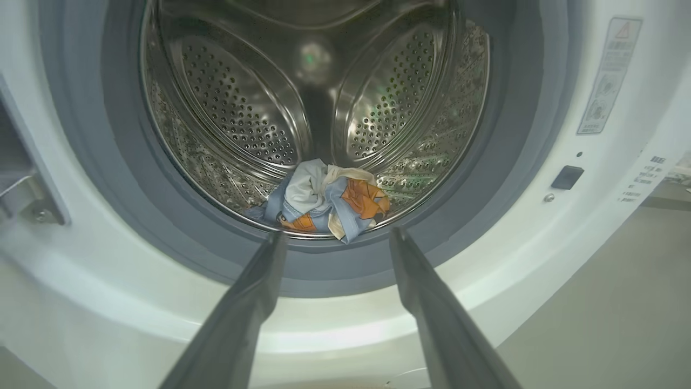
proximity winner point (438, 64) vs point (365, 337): Point (365, 337).
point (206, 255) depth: 21.1 cm.
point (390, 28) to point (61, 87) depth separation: 28.1 cm.
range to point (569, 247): 24.6 cm.
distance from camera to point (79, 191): 16.0 cm.
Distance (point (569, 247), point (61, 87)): 39.1 cm.
